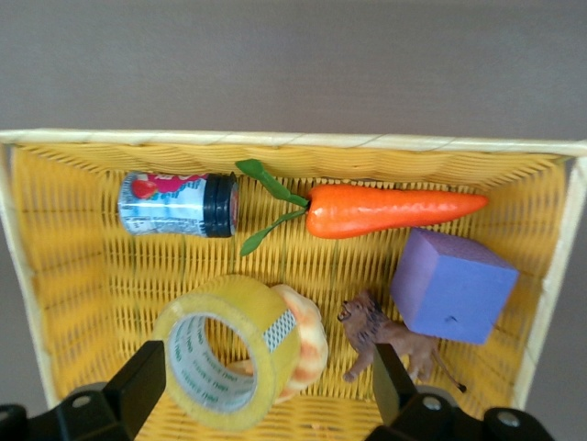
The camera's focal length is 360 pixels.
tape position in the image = (227, 353)
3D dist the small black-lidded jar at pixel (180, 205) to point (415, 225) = 178 millimeters.
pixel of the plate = Not found.
